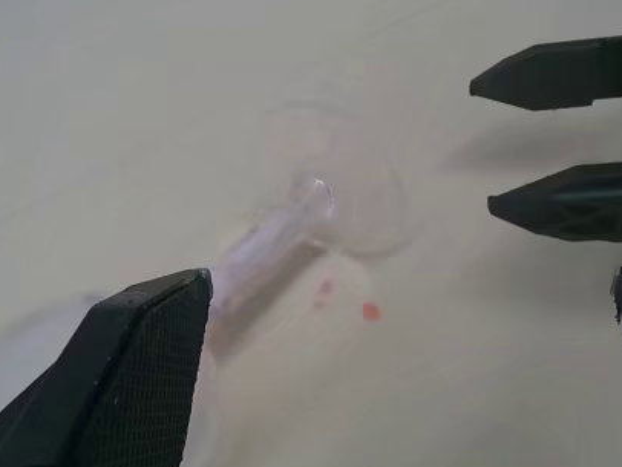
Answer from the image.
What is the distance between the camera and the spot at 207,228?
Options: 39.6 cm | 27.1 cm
27.1 cm
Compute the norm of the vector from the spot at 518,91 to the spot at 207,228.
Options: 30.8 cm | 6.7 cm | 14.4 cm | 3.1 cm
14.4 cm
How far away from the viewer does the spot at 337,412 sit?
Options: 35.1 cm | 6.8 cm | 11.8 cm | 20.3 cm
20.3 cm
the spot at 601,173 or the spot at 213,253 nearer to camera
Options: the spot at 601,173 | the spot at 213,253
the spot at 601,173
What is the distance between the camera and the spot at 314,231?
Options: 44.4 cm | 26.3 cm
26.3 cm
